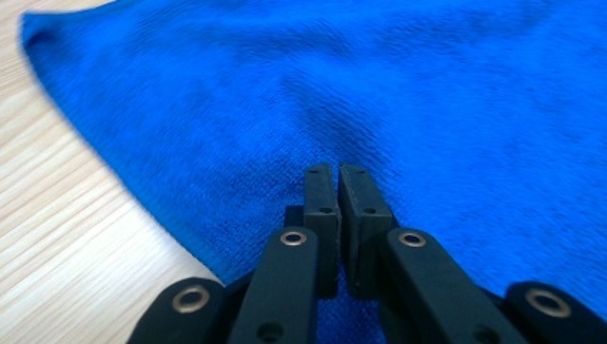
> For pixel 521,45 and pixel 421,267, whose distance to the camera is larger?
pixel 521,45
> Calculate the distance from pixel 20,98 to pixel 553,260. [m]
0.249
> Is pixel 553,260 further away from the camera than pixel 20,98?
no
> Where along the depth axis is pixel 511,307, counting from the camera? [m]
0.056
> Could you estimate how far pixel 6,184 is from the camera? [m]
0.140
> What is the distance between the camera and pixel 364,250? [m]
0.078
